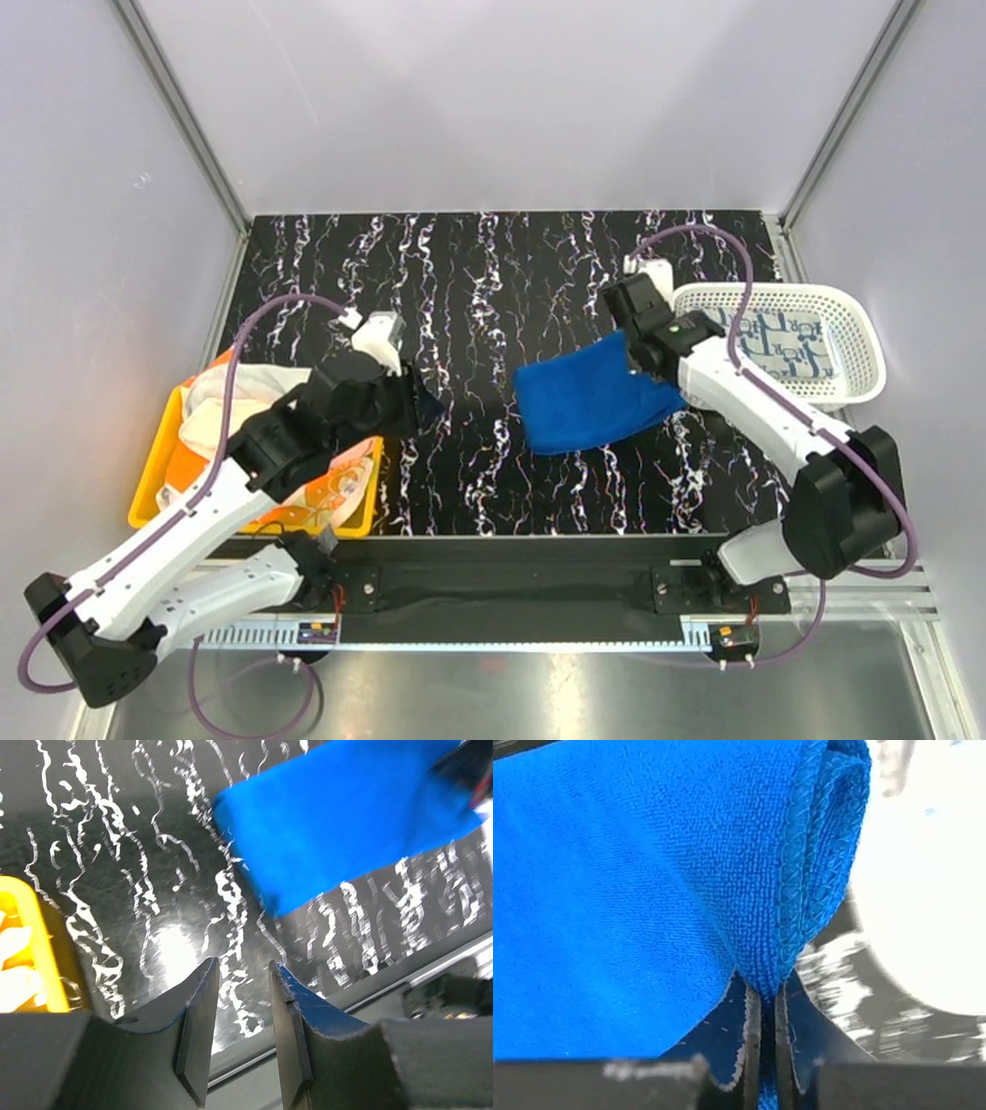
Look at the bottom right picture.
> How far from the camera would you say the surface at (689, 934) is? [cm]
about 15.0 cm
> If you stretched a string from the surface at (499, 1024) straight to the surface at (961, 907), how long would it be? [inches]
about 10.1 in
